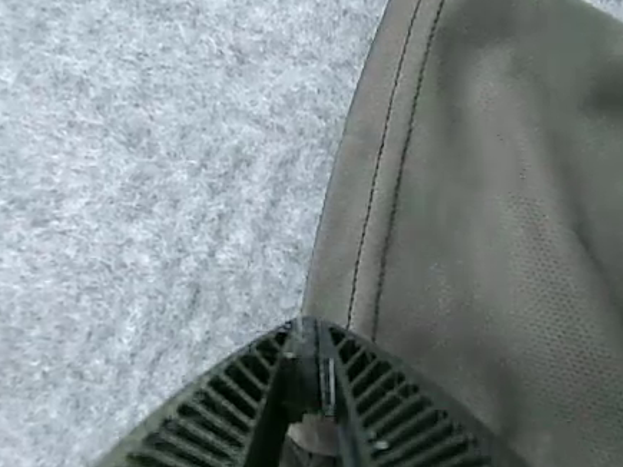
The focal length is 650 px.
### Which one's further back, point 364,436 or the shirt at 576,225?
The shirt at 576,225 is the farther one.

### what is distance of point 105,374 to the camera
It's roughly 16.3cm from the lens.

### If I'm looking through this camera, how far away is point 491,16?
I'd estimate 17.8cm.

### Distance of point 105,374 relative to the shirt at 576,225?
Somewhere around 12.3cm.

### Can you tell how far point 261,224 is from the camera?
Its depth is about 17.5cm.

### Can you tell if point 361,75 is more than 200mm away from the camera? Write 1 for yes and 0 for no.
0

